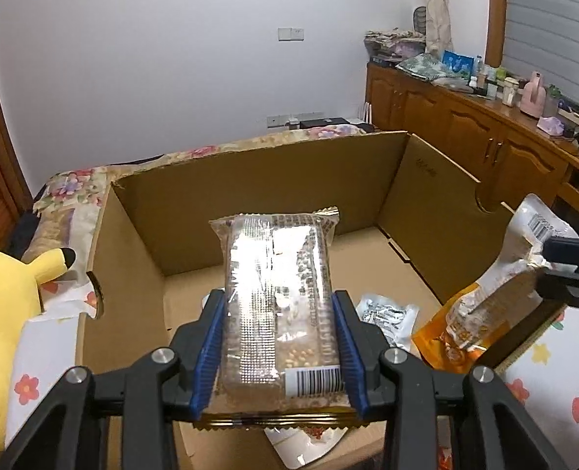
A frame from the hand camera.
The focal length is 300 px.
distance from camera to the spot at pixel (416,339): 24.6 centimeters.
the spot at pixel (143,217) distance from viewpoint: 25.2 centimeters.
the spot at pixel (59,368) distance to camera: 20.8 centimeters.
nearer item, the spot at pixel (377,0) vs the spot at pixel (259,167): The spot at pixel (259,167).
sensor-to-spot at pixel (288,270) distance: 11.8 centimeters.
